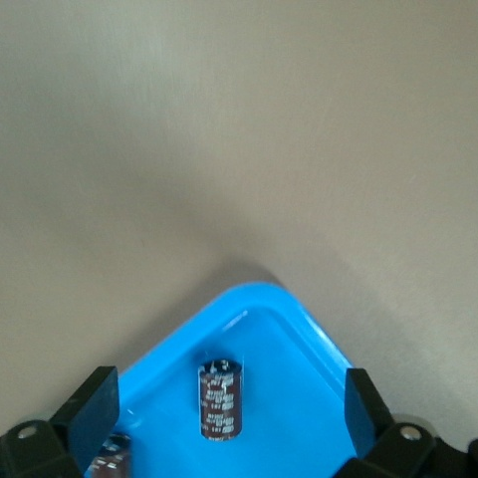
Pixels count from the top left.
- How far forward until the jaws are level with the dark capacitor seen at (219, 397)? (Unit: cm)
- 6.8 centimeters.
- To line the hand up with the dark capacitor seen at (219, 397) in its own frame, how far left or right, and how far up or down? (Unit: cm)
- 1.2 centimeters to the left, then 3.9 centimeters down.
